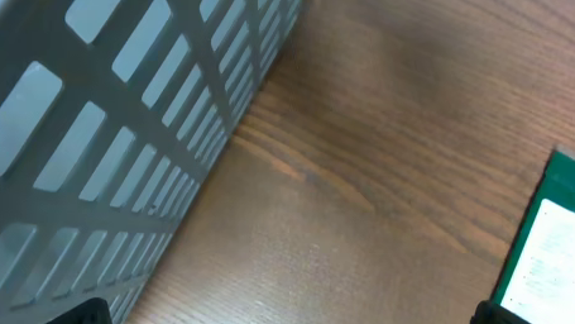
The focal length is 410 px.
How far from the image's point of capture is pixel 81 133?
110mm

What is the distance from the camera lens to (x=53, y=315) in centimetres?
14.9

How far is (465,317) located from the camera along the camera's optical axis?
291 millimetres

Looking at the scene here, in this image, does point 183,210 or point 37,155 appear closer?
point 37,155

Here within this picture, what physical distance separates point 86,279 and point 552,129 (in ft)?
1.113

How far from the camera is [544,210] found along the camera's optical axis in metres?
0.300

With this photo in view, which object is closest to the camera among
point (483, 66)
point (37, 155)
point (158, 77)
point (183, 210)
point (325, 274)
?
point (37, 155)

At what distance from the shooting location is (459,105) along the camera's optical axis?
329mm

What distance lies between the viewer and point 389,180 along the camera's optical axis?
31.7cm

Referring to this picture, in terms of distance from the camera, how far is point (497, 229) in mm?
305

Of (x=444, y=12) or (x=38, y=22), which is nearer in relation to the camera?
(x=38, y=22)

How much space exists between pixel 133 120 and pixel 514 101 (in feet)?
1.000

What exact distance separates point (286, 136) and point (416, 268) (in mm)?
142

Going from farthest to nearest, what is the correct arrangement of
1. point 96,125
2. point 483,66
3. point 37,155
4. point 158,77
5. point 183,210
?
point 483,66 → point 183,210 → point 158,77 → point 96,125 → point 37,155

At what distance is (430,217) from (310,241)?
0.305 feet

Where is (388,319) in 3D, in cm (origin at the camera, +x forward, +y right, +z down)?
(29.3, 7.4, 11.5)

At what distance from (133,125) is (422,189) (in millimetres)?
238

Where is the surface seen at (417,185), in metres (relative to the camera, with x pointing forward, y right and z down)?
(0.316, 0.101, 0.018)

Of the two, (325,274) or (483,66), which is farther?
(483,66)

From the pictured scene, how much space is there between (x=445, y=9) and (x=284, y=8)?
0.170m

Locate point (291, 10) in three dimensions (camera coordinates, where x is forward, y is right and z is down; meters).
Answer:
(0.278, 0.003, -0.101)

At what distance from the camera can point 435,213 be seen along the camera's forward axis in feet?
1.017

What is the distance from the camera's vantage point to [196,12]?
5.56 inches
